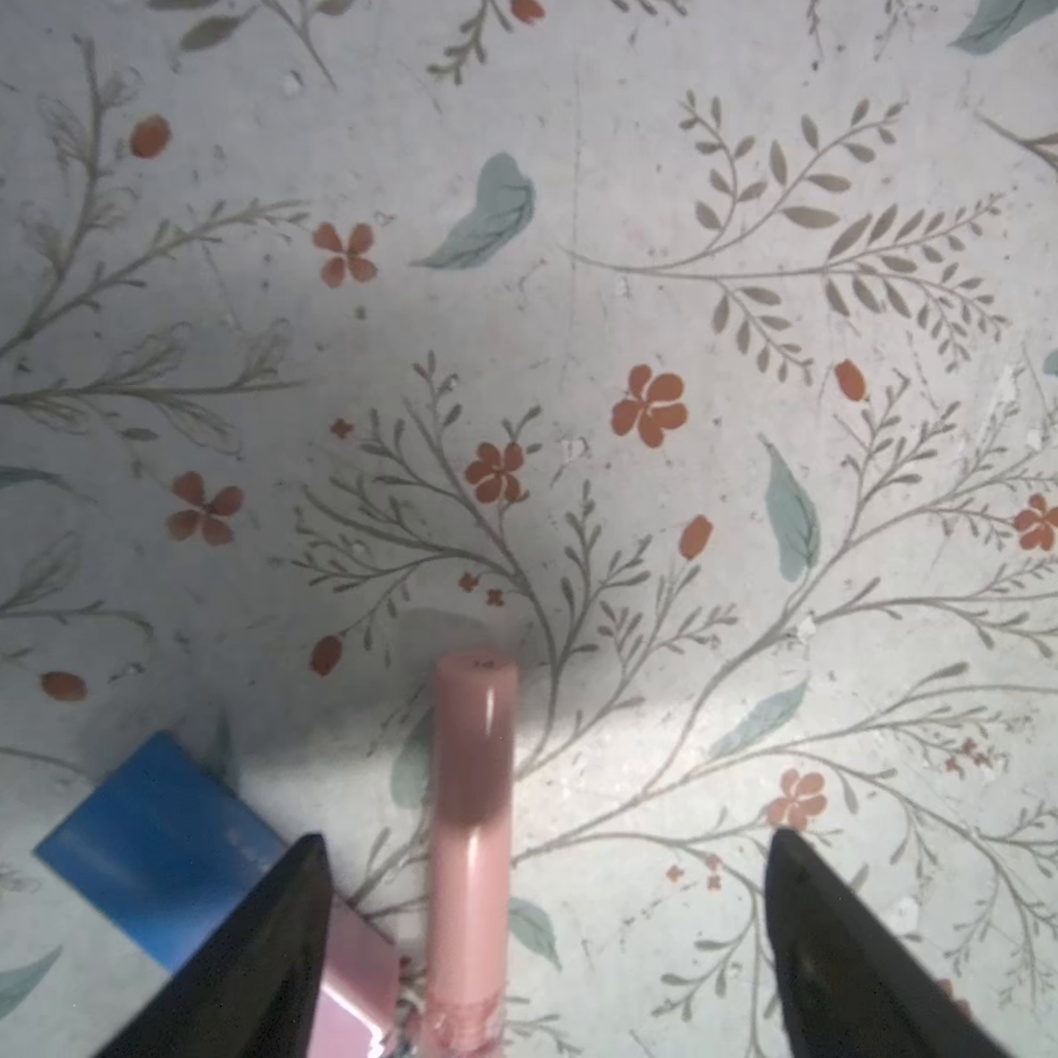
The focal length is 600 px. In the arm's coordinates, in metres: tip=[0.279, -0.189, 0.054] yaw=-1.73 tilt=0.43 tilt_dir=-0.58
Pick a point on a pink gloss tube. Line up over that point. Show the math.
Pink gloss tube: pixel (474, 675)
Going straight down, the gripper lands at: (514, 763)
Offset right in the image ≈ -0.008 m
Offset up in the image ≈ 0.019 m
Image right, in the arm's axes = (cos(yaw), sin(yaw)) = (cos(-1.73), sin(-1.73)) = (-0.159, -0.987)
Image up, in the arm's axes = (-sin(yaw), cos(yaw)) = (0.987, -0.159)
Move = offset right × image right + offset up × image up = -0.008 × (-0.159, -0.987) + 0.019 × (0.987, -0.159) = (0.020, 0.005) m
Goal = tip + move = (0.279, -0.189) + (0.020, 0.005) = (0.299, -0.184) m
Distance to move = √(0.020² + 0.005²) = 0.021 m
Already lined up (within 0.02 m)? 0.021 ≥ 0.02, so no
